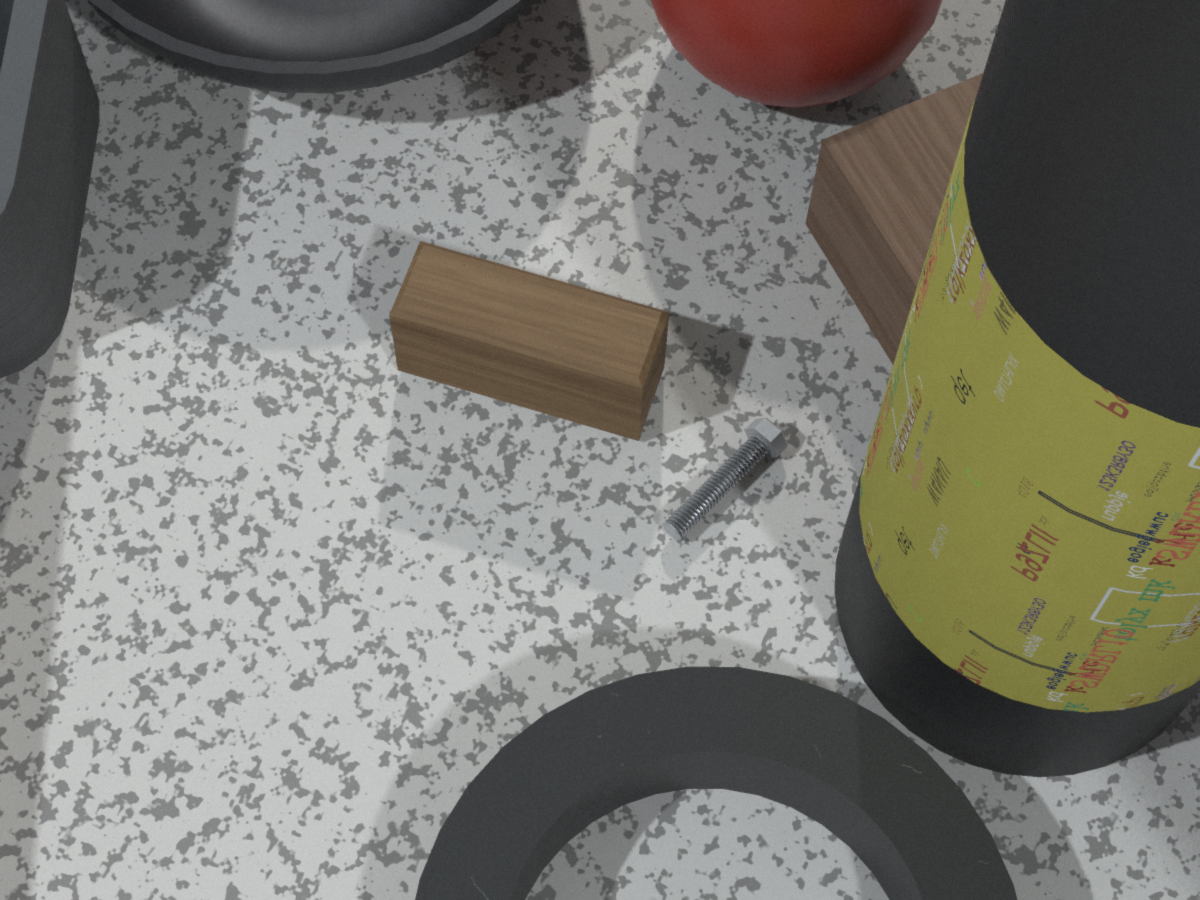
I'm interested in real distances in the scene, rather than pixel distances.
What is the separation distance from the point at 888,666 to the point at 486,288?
0.109 m

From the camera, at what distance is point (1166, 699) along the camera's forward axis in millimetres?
370

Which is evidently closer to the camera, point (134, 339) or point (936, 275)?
point (936, 275)

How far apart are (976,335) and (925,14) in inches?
6.51

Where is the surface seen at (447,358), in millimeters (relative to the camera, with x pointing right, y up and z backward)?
(-31, 19, -424)

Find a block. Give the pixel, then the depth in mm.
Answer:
(529, 340), 411 mm

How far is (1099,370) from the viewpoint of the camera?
0.267 meters

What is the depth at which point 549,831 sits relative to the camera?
374mm

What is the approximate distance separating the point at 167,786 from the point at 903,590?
146mm

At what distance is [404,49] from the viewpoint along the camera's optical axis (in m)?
0.431

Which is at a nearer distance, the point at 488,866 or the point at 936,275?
the point at 936,275

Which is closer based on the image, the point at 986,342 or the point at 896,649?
the point at 986,342

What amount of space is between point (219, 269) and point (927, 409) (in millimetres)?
187

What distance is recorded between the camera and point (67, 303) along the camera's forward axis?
0.442 m

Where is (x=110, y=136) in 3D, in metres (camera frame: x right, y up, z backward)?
(-0.108, 0.069, -0.462)

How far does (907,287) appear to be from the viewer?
1.361 ft

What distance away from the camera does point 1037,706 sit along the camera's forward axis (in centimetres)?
36.7

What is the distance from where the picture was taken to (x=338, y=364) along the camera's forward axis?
17.25 inches
